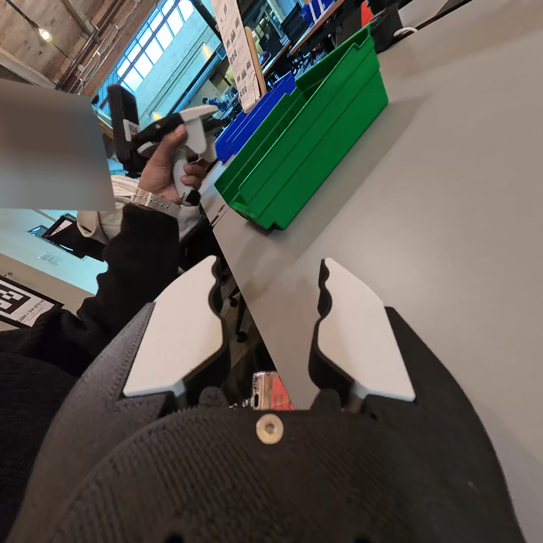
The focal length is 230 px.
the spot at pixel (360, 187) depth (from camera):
295 millimeters
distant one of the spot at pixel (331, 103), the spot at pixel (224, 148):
the spot at pixel (224, 148)
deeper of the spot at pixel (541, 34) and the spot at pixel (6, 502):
the spot at pixel (541, 34)
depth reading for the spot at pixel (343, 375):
66 millimeters
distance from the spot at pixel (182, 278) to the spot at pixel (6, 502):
211 millimeters
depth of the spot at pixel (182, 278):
106 millimeters
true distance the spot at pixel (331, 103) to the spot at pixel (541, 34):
205 millimeters
